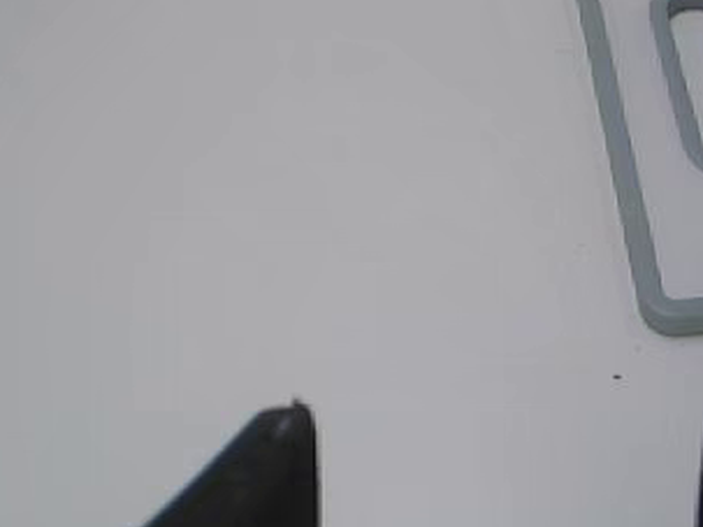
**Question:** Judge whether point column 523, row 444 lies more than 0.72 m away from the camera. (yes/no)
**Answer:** no

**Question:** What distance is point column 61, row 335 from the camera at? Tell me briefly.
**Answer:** About 0.417 m.

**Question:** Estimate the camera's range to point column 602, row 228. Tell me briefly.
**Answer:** Maybe 0.408 m.

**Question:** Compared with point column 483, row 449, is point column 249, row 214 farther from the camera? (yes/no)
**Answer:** yes

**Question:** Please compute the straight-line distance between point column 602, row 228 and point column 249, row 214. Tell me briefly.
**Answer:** About 0.133 m apart.

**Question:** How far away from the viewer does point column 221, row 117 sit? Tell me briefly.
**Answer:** Roughly 0.468 m from the viewpoint.

